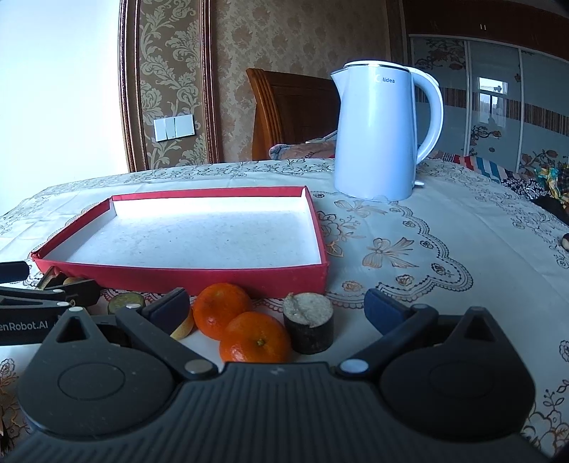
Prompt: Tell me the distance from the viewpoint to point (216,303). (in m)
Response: Roughly 0.173 m.

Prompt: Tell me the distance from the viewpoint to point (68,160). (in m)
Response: Roughly 0.761 m.

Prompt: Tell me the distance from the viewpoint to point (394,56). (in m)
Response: Roughly 2.246 m.

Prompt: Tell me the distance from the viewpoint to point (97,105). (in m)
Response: Roughly 0.747 m.

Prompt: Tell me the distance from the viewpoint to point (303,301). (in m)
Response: Roughly 0.174 m.

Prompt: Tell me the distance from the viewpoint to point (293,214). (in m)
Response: Roughly 0.359 m.

